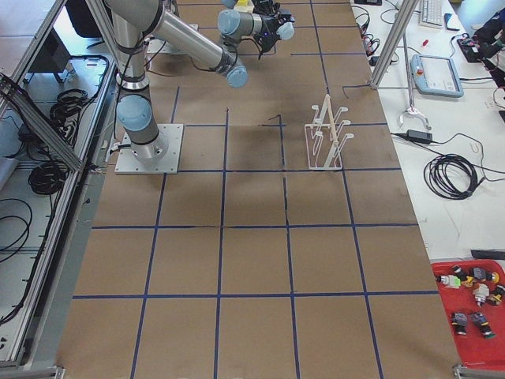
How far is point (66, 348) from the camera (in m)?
0.87
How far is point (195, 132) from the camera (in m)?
1.28
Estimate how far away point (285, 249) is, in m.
1.02
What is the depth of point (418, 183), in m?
1.23
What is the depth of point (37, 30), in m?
1.61
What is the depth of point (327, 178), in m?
1.16
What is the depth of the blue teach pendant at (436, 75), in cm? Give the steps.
Opposite edges: (413, 73), (458, 77)
Physical size ≈ 22.5 cm
Apparent size = √((458 - 413)² + (77 - 73)²) = 45 px
Focal length ≈ 290 px
Distance = focal length · physical size / apparent size = 290 · 22.5 / 45 = 145.0 cm
